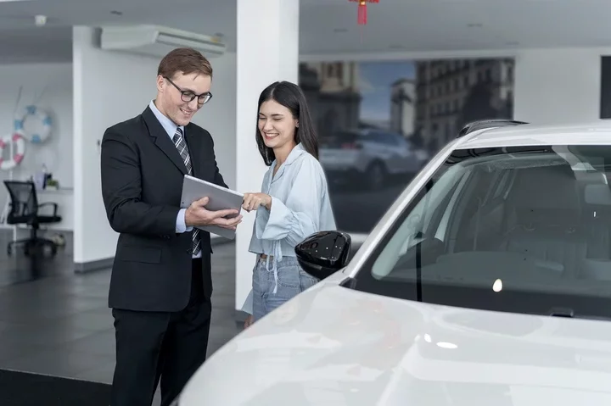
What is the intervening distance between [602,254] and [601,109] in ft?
28.0

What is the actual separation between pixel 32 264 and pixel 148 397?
7093mm

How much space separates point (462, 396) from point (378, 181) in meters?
9.79

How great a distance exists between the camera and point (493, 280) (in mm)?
1834

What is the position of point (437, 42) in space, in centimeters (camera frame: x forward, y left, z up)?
(955, -171, 208)

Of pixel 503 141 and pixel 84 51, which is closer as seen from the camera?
pixel 503 141

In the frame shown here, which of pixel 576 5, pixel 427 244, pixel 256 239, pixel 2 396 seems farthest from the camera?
pixel 576 5

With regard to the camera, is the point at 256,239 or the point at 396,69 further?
the point at 396,69

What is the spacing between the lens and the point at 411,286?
1831 millimetres

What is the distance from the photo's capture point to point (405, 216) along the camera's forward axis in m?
2.07

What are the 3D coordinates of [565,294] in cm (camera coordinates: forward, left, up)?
(174, -62, -22)

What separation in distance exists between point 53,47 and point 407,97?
5.25 meters

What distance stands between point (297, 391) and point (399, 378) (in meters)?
0.18

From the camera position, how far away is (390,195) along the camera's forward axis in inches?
432

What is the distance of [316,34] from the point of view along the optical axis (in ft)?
29.2

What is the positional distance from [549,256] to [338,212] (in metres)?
9.29

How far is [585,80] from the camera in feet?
31.9

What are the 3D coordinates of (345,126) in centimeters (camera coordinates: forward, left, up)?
(1112, -61, 115)

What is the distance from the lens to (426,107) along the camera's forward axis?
35.1ft

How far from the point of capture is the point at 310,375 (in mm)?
1374

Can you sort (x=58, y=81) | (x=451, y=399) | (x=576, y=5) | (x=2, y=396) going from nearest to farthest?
(x=451, y=399)
(x=2, y=396)
(x=576, y=5)
(x=58, y=81)

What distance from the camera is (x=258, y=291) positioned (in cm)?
262

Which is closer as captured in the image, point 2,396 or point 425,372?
point 425,372
